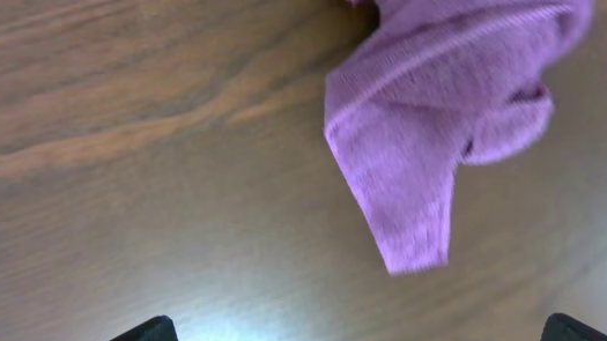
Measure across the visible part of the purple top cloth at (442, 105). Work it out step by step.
True size: about 10.9 cm
Endpoints: (357, 49), (514, 152)
Apparent size = sqrt((514 - 357)^2 + (152 - 49)^2) = 188 px
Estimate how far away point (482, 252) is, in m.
0.241
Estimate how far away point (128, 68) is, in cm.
21.4
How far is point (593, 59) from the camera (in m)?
0.240
